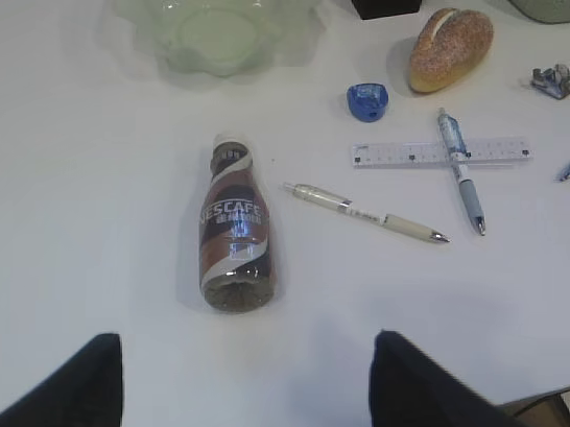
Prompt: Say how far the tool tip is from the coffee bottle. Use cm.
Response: 25.6

